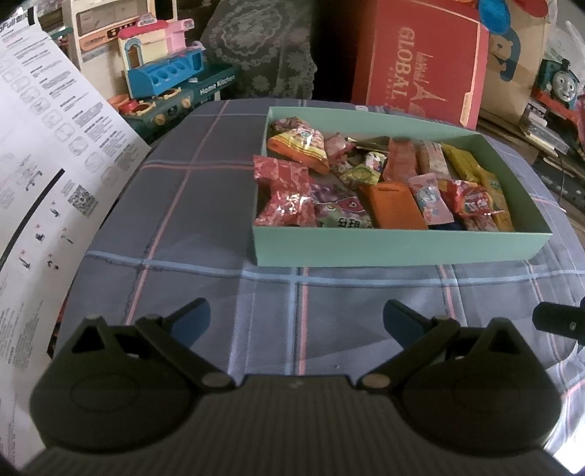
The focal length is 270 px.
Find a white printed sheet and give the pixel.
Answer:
(48, 154)

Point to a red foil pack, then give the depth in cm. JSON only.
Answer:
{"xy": [285, 193], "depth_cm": 23.9}

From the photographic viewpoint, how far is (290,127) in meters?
0.331

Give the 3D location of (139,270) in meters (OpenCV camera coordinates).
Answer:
(-0.164, 0.038, 0.251)

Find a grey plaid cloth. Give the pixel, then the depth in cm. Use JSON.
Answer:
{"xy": [205, 227], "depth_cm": 29.3}

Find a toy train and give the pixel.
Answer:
[559,80]

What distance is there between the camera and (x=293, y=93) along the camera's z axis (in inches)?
35.78

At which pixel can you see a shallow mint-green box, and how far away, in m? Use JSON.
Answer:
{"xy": [395, 245], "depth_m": 0.241}

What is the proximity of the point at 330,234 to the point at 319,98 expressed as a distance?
806 millimetres

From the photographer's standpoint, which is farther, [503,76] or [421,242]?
[503,76]

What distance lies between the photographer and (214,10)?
0.873 meters

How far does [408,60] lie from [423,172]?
39.0 centimetres

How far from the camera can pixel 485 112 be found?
1.980ft

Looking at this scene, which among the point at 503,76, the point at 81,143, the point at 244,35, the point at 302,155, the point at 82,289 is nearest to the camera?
the point at 82,289

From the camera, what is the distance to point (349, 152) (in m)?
0.354

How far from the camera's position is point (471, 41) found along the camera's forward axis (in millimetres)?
441

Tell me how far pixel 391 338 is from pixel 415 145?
0.319 meters

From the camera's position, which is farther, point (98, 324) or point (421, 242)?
point (421, 242)

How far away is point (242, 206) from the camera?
316 millimetres

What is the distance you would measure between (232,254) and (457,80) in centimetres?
66.5

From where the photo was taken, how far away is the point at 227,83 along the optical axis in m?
0.827

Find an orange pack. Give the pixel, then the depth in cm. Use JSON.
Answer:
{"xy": [395, 206], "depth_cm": 29.1}

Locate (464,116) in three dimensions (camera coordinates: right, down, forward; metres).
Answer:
(0.433, -0.301, 0.550)
